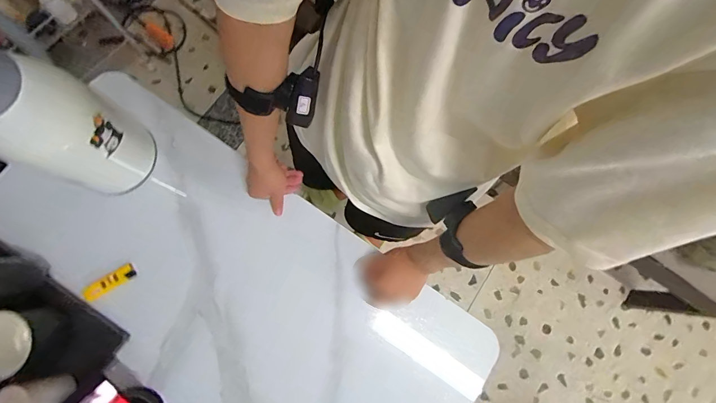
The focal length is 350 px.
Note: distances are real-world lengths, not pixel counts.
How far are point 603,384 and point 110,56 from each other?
2.34 m

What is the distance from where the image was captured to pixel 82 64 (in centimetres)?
127.6

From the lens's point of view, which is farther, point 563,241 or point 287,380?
point 287,380

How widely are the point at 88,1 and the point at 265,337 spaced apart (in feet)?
5.01

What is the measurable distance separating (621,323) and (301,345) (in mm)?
1397

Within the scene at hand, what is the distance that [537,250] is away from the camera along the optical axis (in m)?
0.34

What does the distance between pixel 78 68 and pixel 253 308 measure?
1.25 meters

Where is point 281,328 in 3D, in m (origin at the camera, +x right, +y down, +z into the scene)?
(-0.132, 0.220, 0.599)

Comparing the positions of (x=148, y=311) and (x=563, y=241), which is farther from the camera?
(x=148, y=311)

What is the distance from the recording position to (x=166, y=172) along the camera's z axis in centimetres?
63.3

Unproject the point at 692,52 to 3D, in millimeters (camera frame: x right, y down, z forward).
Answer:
(144, -64, 149)

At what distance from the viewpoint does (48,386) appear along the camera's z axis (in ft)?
1.60

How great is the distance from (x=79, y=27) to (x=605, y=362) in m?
2.34

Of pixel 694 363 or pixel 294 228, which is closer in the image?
pixel 294 228

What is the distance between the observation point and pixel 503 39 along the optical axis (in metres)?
0.22

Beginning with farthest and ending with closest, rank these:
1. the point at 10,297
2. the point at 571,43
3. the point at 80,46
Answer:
the point at 80,46
the point at 10,297
the point at 571,43

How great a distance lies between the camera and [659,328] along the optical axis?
138.6 cm

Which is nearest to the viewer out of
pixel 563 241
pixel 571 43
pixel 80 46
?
pixel 571 43

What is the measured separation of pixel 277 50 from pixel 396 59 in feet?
0.45

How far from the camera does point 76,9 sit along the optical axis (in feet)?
4.13

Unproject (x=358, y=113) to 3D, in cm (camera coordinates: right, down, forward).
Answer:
(0.1, -9.7, 38.1)

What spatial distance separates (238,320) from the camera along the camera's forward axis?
58.9cm

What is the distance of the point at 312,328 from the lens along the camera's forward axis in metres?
0.61
